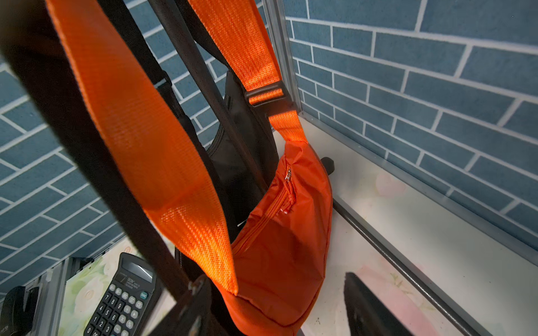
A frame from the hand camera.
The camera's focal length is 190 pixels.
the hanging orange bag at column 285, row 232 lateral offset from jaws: right 2.0 centimetres
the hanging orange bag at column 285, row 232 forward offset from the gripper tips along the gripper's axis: 16.0 centimetres
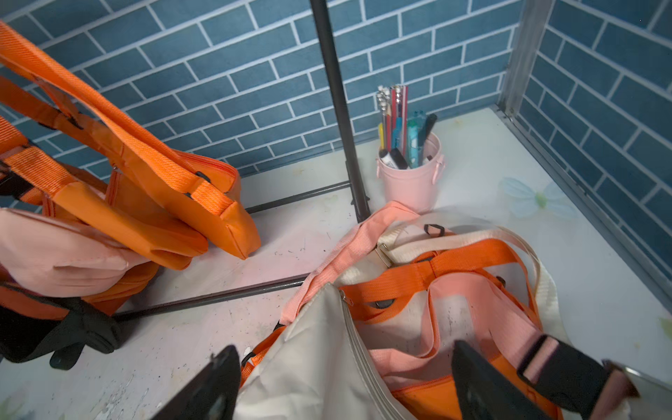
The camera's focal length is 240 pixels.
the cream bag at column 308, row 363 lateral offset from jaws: left 2.8 centimetres
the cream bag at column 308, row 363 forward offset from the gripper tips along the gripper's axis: 7.0 centimetres
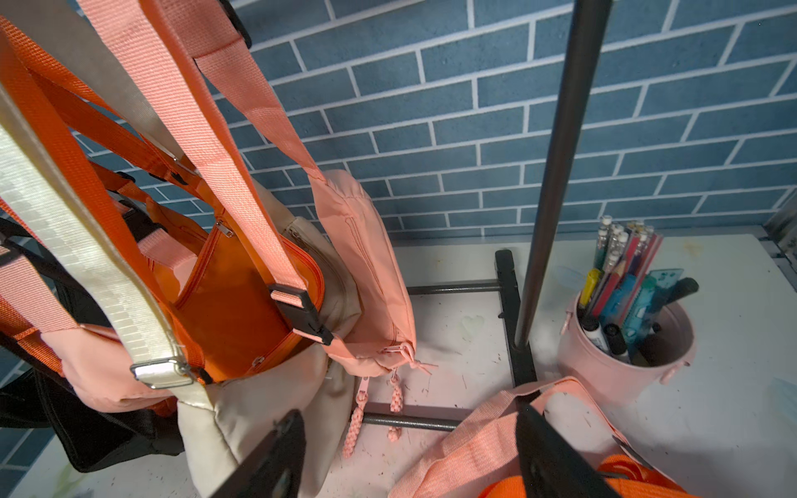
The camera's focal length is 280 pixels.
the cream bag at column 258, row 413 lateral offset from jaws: left 11.7 centimetres
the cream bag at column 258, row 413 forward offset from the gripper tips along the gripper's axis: 8.5 centimetres
